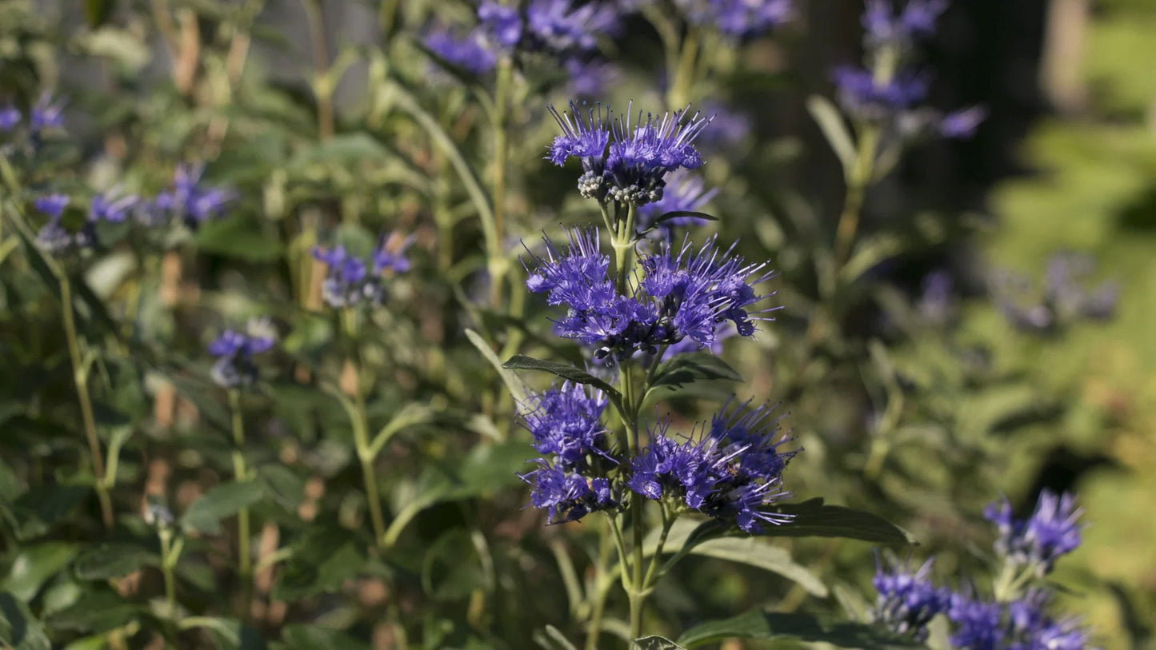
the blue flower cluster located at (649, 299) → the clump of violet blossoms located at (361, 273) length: 4.4 inches
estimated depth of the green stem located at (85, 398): 15.9 inches
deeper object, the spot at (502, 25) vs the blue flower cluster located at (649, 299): the spot at (502, 25)
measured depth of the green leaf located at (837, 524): 12.6 inches
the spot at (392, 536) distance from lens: 16.7 inches
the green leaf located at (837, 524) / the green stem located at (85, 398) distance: 8.4 inches
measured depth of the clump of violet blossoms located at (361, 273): 15.7 inches
